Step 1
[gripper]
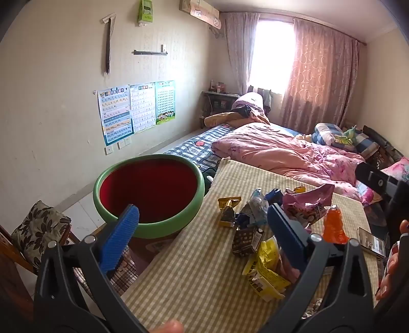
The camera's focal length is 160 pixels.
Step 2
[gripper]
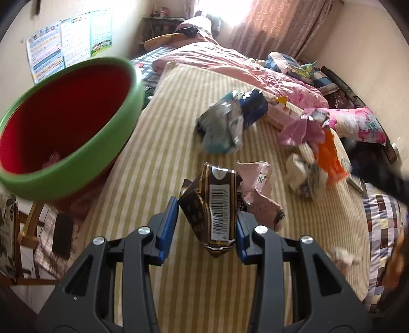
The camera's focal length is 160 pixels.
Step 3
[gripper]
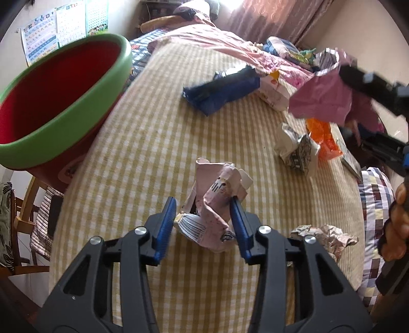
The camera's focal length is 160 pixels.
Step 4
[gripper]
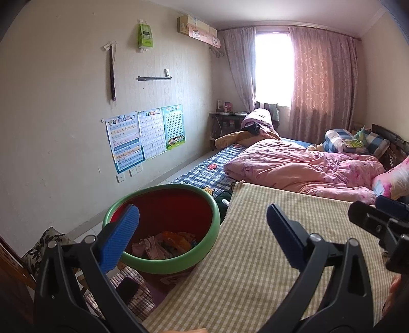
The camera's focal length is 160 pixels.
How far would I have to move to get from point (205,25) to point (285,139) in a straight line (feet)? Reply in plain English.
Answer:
It's about 7.0 ft.
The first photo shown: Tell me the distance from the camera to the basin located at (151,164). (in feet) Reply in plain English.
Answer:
1.3 ft from the camera.
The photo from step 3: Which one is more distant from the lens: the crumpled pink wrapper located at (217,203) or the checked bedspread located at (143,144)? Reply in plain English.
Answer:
That would be the checked bedspread.
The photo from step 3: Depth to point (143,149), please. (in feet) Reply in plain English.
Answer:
That's 0.5 ft.
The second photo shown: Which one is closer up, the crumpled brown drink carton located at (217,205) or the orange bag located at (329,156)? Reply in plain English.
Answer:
Looks like the crumpled brown drink carton.
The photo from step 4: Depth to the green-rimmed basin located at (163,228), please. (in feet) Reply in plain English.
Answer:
I'd estimate 1.4 ft.
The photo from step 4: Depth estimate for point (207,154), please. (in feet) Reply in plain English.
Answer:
9.2 ft, roughly.
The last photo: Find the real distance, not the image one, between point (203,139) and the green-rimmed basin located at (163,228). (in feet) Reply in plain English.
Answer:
approx 7.8 ft
